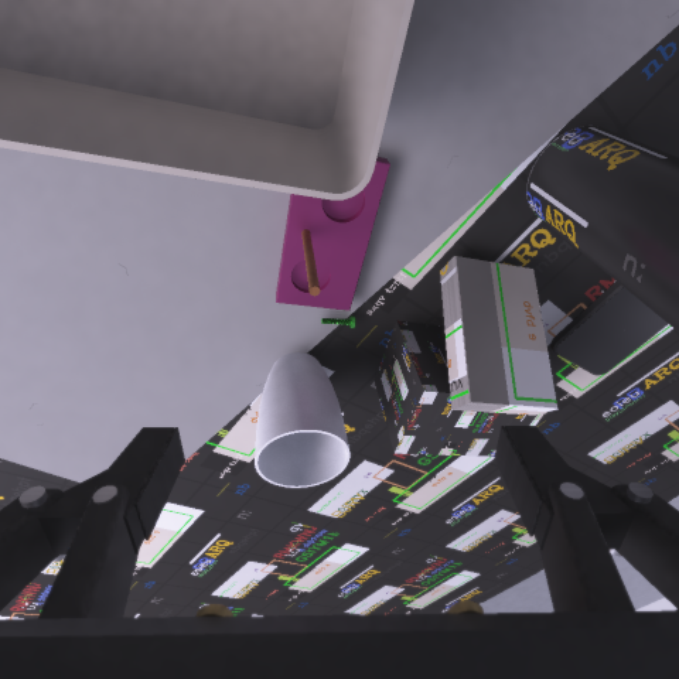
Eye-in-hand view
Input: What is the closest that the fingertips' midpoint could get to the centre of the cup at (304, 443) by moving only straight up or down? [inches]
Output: 4.5
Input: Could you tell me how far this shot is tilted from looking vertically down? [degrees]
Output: 39
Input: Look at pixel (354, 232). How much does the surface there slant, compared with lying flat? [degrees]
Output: 0
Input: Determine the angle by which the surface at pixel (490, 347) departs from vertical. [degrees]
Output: 31
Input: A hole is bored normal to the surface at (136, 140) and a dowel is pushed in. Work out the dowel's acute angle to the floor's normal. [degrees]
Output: 90
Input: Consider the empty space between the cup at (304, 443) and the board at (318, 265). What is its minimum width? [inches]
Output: 1.6
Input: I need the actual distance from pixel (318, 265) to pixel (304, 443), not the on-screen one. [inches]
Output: 4.7
